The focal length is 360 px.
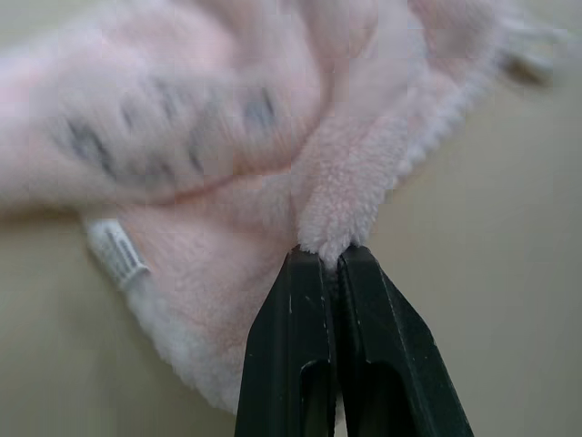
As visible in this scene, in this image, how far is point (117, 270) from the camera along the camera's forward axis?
0.106 metres

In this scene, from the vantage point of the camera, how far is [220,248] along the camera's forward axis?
107 mm

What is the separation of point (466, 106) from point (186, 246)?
10.9 cm

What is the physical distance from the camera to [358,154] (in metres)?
0.095

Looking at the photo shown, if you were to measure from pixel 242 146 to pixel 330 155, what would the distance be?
0.028m

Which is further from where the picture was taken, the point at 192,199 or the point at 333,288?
the point at 192,199

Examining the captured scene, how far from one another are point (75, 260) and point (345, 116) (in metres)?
0.091

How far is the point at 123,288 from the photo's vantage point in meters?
0.103

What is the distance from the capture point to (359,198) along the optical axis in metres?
0.091

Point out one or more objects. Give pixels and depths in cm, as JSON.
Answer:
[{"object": "small white tag", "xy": [115, 249], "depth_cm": 10.9}]

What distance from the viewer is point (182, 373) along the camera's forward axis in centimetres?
9.2

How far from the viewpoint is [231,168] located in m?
0.110

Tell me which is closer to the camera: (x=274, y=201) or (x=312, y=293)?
(x=312, y=293)

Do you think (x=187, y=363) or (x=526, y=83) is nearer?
(x=187, y=363)

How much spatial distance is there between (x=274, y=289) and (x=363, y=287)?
0.018 m

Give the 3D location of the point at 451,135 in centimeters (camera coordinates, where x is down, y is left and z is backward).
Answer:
(-2.9, -5.4, -12.1)

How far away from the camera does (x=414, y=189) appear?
0.339 ft

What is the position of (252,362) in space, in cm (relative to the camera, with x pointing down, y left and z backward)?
(2.4, 0.7, -6.0)
